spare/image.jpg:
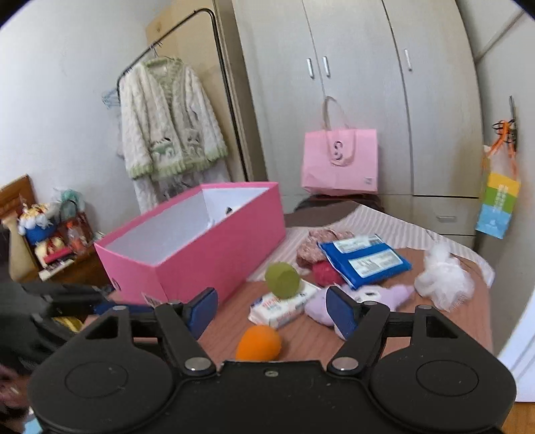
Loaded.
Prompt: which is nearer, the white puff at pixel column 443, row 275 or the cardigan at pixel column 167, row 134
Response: the white puff

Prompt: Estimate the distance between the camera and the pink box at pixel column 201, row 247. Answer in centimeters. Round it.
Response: 30 centimetres

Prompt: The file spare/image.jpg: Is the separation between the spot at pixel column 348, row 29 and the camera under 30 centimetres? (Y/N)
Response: N

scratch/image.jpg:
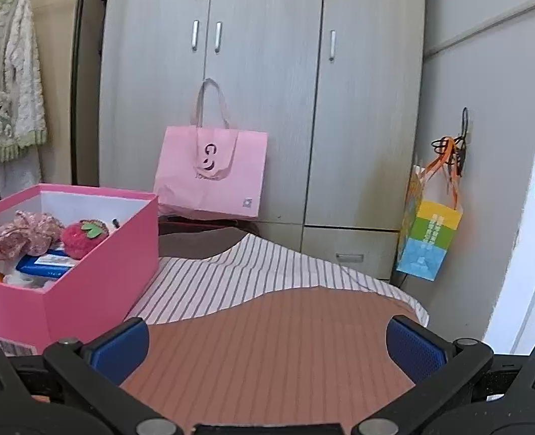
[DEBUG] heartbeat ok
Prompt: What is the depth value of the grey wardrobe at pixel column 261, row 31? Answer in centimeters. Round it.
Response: 107 centimetres

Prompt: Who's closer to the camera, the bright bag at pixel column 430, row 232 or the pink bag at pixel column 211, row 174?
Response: the bright bag

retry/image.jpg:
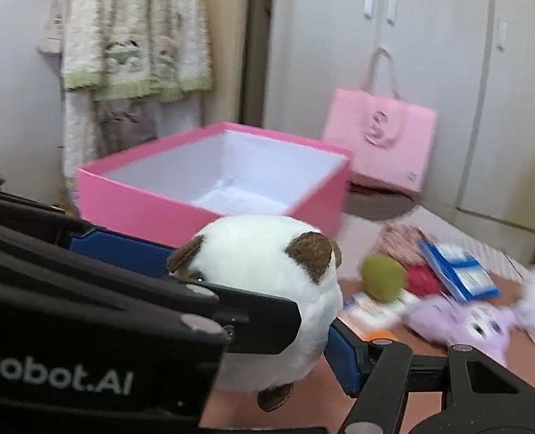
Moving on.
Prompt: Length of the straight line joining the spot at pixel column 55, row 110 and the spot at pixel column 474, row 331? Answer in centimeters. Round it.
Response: 177 centimetres

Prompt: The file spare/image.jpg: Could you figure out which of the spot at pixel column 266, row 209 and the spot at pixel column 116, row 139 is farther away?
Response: the spot at pixel column 116, row 139

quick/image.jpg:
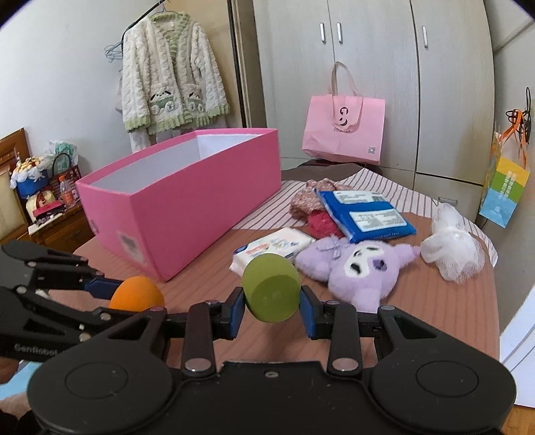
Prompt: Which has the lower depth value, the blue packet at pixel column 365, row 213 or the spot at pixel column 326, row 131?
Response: the blue packet at pixel column 365, row 213

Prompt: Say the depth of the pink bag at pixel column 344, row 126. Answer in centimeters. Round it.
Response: 86 centimetres

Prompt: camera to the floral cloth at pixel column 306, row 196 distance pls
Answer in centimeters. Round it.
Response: 33 centimetres

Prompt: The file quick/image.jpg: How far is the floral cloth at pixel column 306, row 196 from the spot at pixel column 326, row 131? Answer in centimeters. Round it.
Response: 69 centimetres

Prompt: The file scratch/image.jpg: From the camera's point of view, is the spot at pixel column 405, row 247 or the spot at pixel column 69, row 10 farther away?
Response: the spot at pixel column 69, row 10

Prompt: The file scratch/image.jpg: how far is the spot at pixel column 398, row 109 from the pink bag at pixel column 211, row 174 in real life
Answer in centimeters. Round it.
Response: 64 centimetres

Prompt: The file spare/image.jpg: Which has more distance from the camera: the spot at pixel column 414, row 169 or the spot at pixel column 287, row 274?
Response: the spot at pixel column 414, row 169

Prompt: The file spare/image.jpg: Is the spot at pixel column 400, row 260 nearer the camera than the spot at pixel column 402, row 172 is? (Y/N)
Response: Y

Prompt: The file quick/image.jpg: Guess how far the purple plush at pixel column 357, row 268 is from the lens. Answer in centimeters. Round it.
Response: 21 centimetres

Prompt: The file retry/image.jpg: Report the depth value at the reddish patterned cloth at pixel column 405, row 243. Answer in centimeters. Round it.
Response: 41 centimetres

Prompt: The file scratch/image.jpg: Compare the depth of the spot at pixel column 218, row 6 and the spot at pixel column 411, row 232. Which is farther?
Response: the spot at pixel column 218, row 6

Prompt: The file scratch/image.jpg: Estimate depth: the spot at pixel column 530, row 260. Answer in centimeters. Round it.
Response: 59 centimetres

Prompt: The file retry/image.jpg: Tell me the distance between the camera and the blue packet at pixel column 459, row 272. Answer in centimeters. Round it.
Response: 36 centimetres

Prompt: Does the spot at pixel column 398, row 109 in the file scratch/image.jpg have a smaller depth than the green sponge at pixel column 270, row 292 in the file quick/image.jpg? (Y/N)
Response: N

